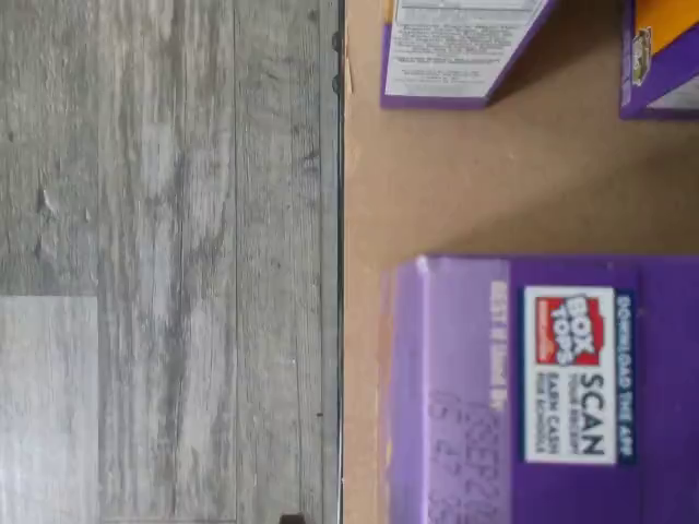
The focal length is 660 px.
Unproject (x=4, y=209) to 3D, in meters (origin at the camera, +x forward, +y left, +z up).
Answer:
(0.365, 0.195, 0.036)

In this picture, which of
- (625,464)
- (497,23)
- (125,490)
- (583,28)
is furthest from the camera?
(125,490)

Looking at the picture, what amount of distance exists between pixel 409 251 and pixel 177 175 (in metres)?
0.148

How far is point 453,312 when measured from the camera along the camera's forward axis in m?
0.095

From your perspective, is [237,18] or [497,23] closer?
[497,23]

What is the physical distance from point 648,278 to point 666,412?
19 millimetres

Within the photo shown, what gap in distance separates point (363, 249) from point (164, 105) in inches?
6.02

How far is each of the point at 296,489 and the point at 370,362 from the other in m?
0.112

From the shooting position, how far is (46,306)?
365mm

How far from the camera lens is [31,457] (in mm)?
365

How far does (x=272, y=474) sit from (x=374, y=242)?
0.500ft

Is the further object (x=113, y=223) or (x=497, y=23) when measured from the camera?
(x=113, y=223)

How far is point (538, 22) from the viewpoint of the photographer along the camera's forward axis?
0.193 m

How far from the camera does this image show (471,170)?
0.295 meters

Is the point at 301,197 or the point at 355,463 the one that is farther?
the point at 301,197

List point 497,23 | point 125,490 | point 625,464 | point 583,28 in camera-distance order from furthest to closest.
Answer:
point 125,490 → point 583,28 → point 497,23 → point 625,464

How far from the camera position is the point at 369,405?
0.295m

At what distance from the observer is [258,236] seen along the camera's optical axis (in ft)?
1.198

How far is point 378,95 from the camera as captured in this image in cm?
29.6

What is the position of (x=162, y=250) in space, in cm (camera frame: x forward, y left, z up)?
(36.5, 10.9, 1.3)

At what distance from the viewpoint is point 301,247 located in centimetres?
36.5

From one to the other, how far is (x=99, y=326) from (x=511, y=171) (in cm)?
23.5

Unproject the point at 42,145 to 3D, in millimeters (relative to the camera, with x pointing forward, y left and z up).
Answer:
(365, 174, 71)
